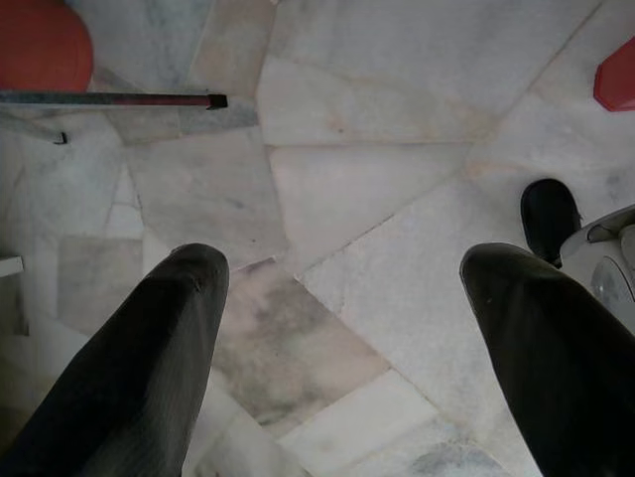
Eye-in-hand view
> Estimate the camera's range to the floor near (x=397, y=149). Roughly is fine.
63 cm
> From the camera's point of view, is the surface at (x=279, y=73) more than 30 cm away? True or false?
true
> How far is the floor near (x=397, y=149) from the surface at (x=52, y=312)? Roughly is fine.
92 cm
> Please tell me the depth of the surface at (x=147, y=136) as seen from the camera. Roughly is fine.
78 cm
> Seen from the camera, which is farther off, the surface at (x=269, y=74) or the surface at (x=52, y=312)?
the surface at (x=52, y=312)
> Range to the surface at (x=300, y=211)? Roughly is fine.
70 cm
> Need depth of the surface at (x=492, y=146) from the camera. Roughly is fine.
59 cm
